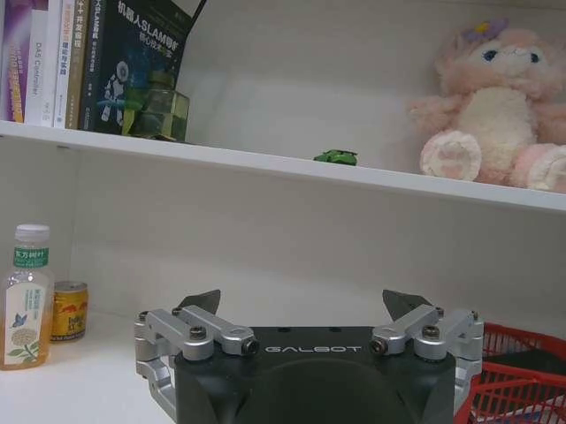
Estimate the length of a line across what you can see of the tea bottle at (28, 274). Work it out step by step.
Real span ~ 20.4 cm
Opposite edges: (23, 368), (32, 224)
Span in pixels = sqrt((32 - 23)**2 + (368 - 224)**2) = 144 px
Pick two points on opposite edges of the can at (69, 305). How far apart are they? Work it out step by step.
Real span ~ 9.7 cm
Opposite edges: (68, 340), (71, 281)
Span in pixels = sqrt((71 - 68)**2 + (340 - 281)**2) = 59 px
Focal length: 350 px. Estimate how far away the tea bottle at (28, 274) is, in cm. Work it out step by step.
Depth = focal length * real span / span in pixels = 350 * 20.4 / 144 = 49.6 cm
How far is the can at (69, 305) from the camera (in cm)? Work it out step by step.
Depth = focal length * real span / span in pixels = 350 * 9.7 / 59 = 57.5 cm
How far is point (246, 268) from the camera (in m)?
0.67
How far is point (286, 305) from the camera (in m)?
0.67
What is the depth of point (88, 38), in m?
0.48
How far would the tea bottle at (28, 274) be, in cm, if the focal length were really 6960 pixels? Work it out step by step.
Depth = focal length * real span / span in pixels = 6960 * 20.4 / 144 = 986.0 cm
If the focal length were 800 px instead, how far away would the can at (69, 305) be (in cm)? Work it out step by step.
Depth = focal length * real span / span in pixels = 800 * 9.7 / 59 = 131.5 cm
